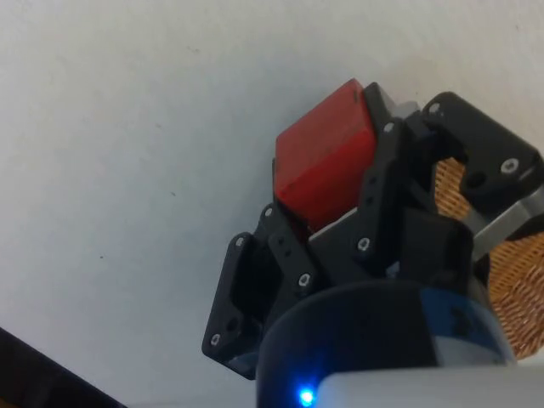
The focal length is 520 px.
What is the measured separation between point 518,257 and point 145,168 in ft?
1.150

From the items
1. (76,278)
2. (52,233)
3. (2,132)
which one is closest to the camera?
(2,132)

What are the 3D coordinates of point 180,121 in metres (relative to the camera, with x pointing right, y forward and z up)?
(-0.075, 0.415, 0.073)

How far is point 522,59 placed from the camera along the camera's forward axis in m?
0.378

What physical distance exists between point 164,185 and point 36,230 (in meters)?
0.139

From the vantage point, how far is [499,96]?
0.398 meters

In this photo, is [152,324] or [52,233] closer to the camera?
[52,233]

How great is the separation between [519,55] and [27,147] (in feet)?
1.282

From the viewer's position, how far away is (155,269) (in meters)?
0.524

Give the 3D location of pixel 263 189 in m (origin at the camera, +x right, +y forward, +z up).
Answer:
(-0.009, 0.457, 0.021)

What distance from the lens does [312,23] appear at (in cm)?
36.3

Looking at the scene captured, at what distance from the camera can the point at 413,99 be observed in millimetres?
400

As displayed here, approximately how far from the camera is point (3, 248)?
508 millimetres

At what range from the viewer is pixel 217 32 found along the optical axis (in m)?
0.369

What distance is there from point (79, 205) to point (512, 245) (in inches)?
15.63

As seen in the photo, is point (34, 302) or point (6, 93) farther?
point (34, 302)

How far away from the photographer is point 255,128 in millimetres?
418

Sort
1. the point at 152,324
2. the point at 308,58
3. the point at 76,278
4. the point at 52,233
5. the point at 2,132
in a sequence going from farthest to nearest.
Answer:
the point at 152,324
the point at 76,278
the point at 52,233
the point at 2,132
the point at 308,58

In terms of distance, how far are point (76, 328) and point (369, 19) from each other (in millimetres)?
451

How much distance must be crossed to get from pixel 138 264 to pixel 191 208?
95 mm

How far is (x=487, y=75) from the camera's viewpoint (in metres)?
0.387

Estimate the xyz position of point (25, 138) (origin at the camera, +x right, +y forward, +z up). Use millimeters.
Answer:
(-204, 427, 61)

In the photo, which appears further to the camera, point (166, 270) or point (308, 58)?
point (166, 270)
